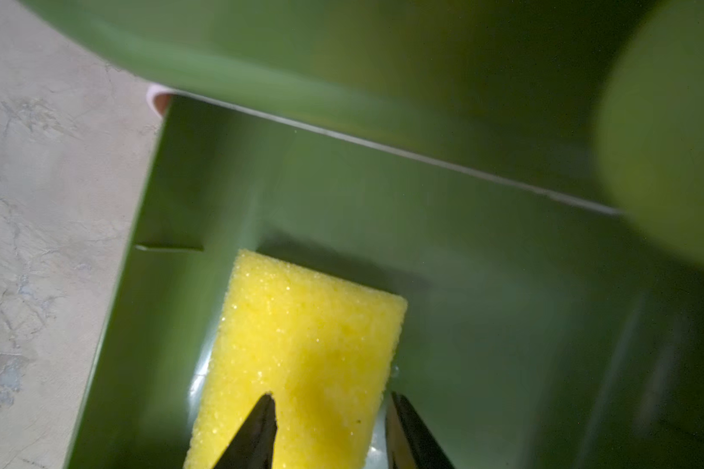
Prompt: Nudging the open drawer near 140,348 so it sits further from the image's vertical centre line means moving it which way, right or left?
Options: right | left
Response: left

Prompt: If this photo were printed on thin paper and viewed from the back against a light, which side would the open drawer near 140,348 be on, right or left?
Options: left | right
Response: right

